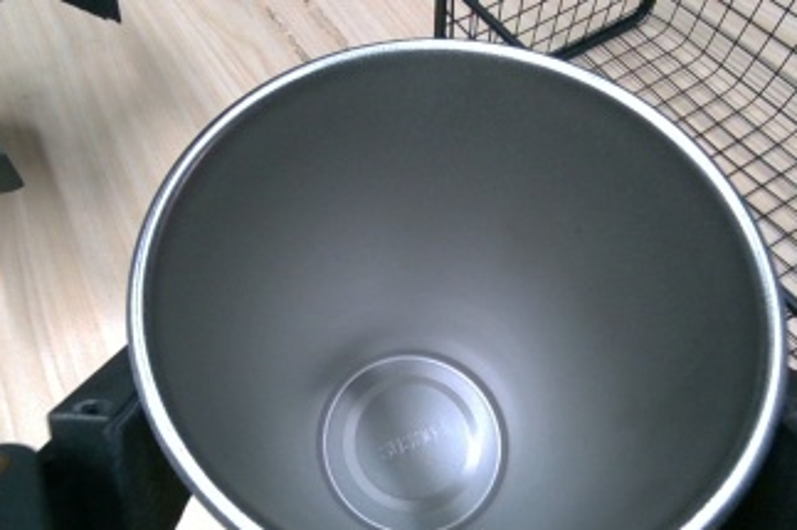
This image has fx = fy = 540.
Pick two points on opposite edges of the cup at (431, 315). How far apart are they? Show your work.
Real size ≈ 7.3 cm
Edges: (129, 315), (783, 315)
Size in the image = 783 - 129 = 654 px
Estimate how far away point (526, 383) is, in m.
0.113
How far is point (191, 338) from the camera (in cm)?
7.3
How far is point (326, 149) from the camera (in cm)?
8.5
